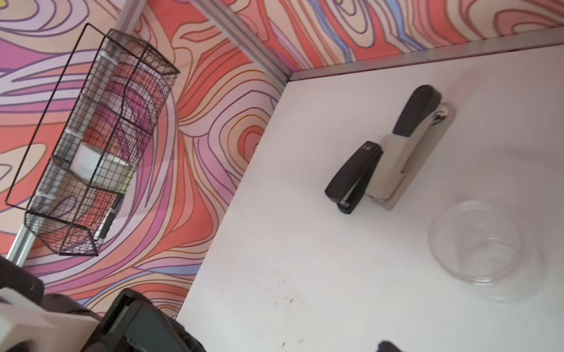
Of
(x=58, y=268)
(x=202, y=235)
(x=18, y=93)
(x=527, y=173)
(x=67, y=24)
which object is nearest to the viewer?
(x=527, y=173)

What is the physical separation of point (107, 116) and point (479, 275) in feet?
2.122

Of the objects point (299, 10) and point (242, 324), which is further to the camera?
point (299, 10)

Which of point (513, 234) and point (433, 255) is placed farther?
point (433, 255)

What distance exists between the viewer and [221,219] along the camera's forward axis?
0.765 meters

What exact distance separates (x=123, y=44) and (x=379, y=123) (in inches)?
19.81

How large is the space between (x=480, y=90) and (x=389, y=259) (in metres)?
0.235

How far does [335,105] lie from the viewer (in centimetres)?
58.6

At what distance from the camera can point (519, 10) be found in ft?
1.330

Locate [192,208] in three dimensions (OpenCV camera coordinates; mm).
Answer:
(-241, 82, 706)

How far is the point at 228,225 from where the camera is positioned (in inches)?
26.15

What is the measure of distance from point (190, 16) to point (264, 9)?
0.168 m

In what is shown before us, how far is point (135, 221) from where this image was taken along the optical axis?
623mm

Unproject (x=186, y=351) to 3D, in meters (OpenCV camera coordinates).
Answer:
(-0.053, 0.090, 0.138)

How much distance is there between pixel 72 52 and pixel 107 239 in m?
0.374

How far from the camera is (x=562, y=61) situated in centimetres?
36.2

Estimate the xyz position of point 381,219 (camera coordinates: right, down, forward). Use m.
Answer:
(0.139, 0.060, 0.413)

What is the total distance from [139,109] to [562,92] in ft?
2.095

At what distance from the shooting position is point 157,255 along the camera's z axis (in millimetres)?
669

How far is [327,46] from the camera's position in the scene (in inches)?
24.39

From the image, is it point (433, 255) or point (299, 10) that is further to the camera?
point (299, 10)

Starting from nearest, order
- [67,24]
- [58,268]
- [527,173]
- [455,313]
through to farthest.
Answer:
[455,313] → [527,173] → [67,24] → [58,268]

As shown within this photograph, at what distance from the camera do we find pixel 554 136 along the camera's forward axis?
1.091ft
